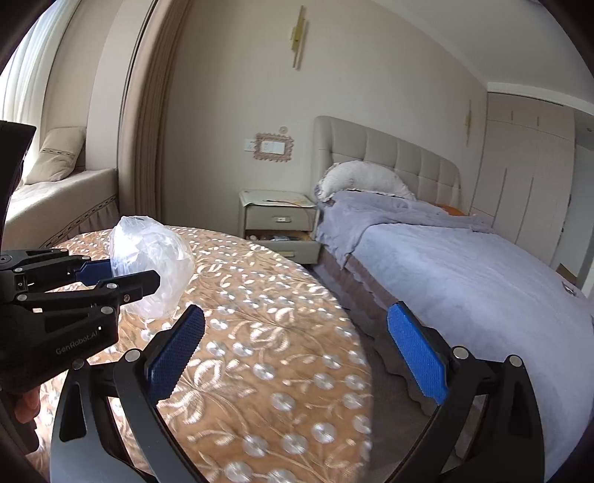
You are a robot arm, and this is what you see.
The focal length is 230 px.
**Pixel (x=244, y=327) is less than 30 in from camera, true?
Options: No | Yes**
Yes

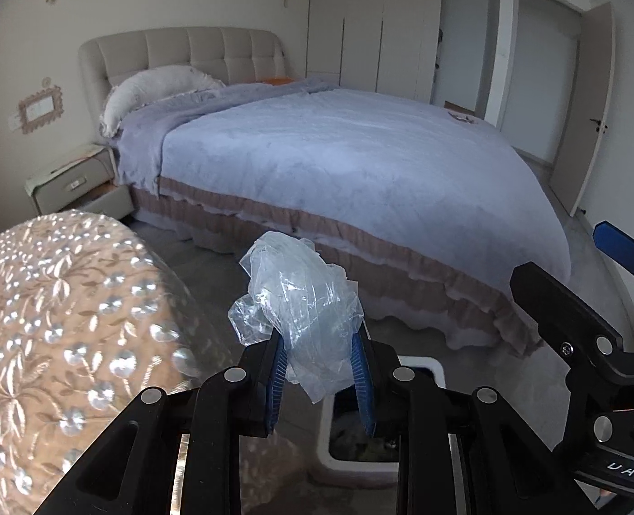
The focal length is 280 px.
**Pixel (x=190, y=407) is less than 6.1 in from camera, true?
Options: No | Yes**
Yes

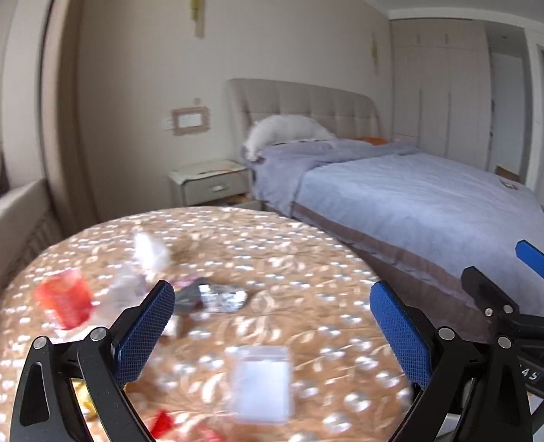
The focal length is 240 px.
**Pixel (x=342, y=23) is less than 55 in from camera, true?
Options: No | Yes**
No

